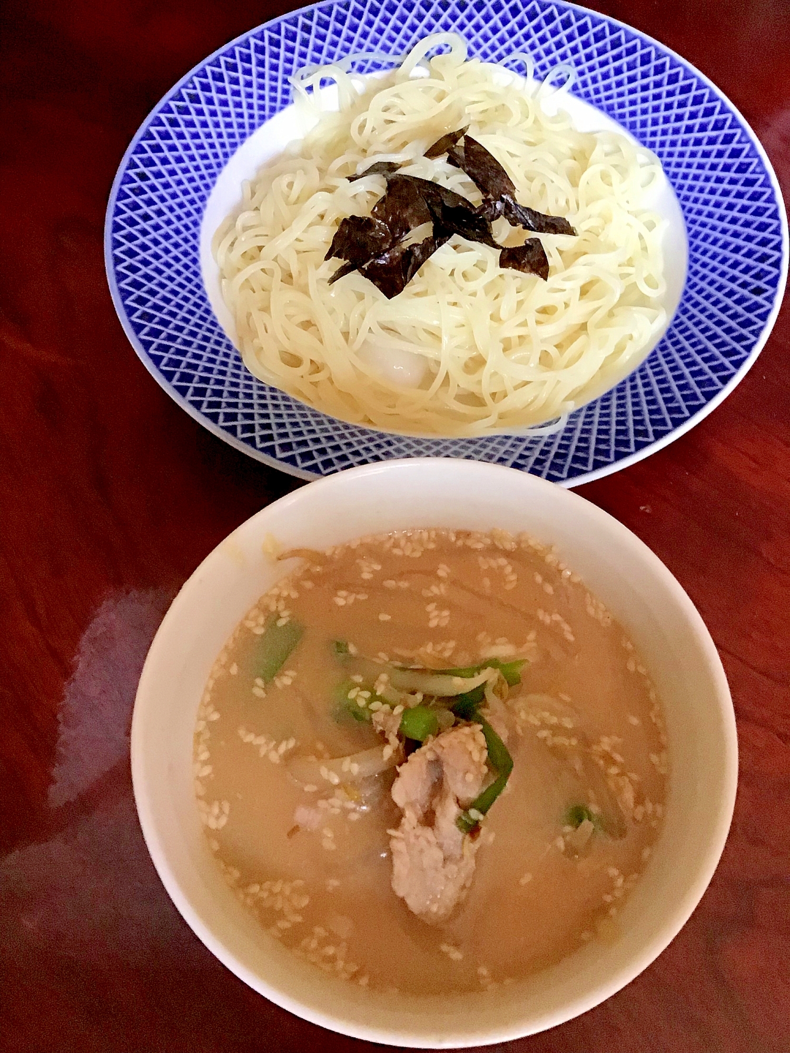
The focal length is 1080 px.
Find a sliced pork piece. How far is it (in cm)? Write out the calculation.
Location: (434, 821)
Edge pixels: (423, 918), (451, 728)
Span in pixels = √((451 − 423)² + (918 − 728)²) = 192 px
Real span ≈ 4.9 cm
Depth = focal length × real span / span in pixels = 1080 × 4.9 / 192 = 27.6 cm
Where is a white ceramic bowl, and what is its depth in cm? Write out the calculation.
Location: (624, 599)
Edge pixels: (136, 717), (734, 763)
Span in pixels = √((734 − 136)² + (763 − 717)²) = 600 px
Real span ≈ 15.4 cm
Depth = focal length × real span / span in pixels = 1080 × 15.4 / 600 = 27.7 cm
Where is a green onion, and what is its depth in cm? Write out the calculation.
Location: (495, 786)
Edge pixels: (470, 832), (501, 740)
Span in pixels = √((501 − 470)² + (832 − 740)²) = 97 px
Real span ≈ 2.5 cm
Depth = focal length × real span / span in pixels = 1080 × 2.5 / 97 = 27.8 cm
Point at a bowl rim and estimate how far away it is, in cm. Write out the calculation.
Location: (451, 1035)
Edge pixels: (139, 812), (733, 748)
Span in pixels = √((733 − 139)² + (812 − 748)²) = 597 px
Real span ≈ 14.4 cm
Depth = focal length × real span / span in pixels = 1080 × 14.4 / 597 = 26.1 cm
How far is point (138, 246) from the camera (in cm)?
41.2
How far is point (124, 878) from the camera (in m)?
0.332
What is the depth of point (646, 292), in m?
0.446
